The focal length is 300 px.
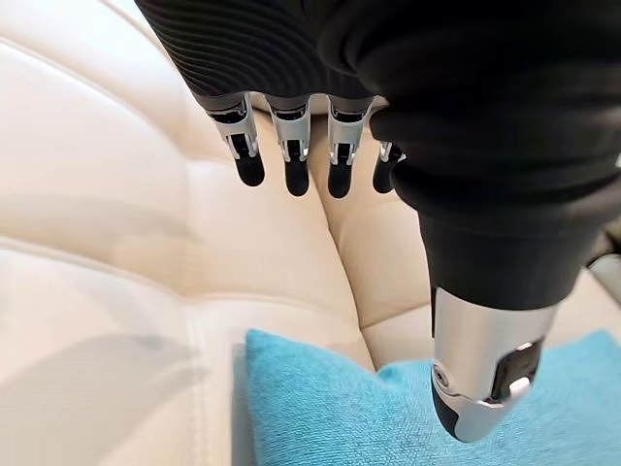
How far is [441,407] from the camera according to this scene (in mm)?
76

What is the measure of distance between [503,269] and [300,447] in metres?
0.154

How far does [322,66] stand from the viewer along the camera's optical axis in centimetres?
7.5

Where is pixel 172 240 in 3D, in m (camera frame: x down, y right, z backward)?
(-0.009, -0.124, -0.261)

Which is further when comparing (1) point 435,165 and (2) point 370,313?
(2) point 370,313

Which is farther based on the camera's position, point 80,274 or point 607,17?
point 80,274

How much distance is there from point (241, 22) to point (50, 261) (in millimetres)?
184

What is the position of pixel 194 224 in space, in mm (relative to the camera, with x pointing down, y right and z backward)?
(-25, -117, -292)

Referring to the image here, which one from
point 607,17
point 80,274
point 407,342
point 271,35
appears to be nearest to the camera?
point 607,17

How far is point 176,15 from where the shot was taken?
0.064 metres

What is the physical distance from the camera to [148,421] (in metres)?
0.173

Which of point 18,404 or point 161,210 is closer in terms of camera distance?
point 18,404

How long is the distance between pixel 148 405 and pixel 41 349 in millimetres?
63

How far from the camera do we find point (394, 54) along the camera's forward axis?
47mm

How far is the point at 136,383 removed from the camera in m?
0.177

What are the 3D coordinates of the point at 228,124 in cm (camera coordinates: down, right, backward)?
(-5.5, -3.9, -13.3)

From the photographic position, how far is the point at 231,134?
0.142 meters

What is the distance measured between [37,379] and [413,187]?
186 mm

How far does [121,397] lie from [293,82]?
183mm

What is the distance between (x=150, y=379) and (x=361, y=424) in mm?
128

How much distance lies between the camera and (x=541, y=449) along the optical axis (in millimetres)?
180

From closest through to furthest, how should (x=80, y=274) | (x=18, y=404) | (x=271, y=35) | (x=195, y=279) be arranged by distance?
(x=271, y=35) → (x=18, y=404) → (x=80, y=274) → (x=195, y=279)

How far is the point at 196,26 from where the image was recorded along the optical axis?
6.7 centimetres
